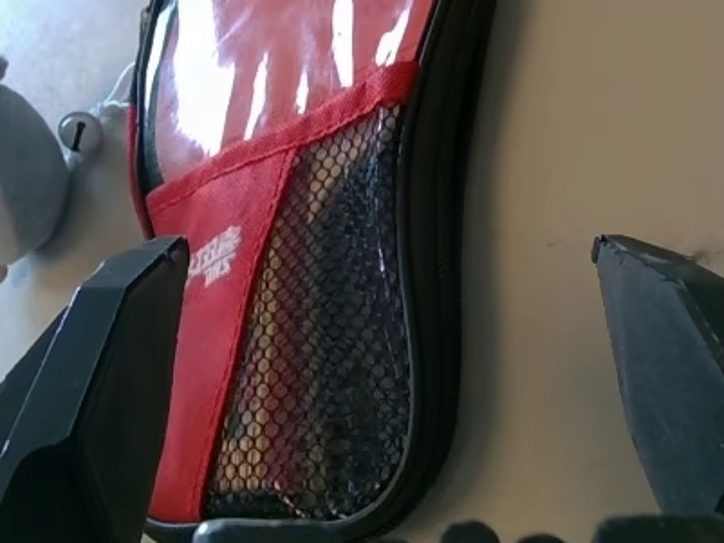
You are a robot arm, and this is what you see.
The spot at pixel x=614, y=132 — depth? In inches, please. Format: JSON
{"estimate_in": 6.9}
The spot at pixel x=694, y=224 — depth? In inches, please. Format: JSON
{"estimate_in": 6.2}
The spot at pixel x=659, y=204 — depth? In inches, please. Format: JSON
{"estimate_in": 6.5}
The spot at pixel x=531, y=412 — depth? In inches, please. Format: JSON
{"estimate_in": 6.6}
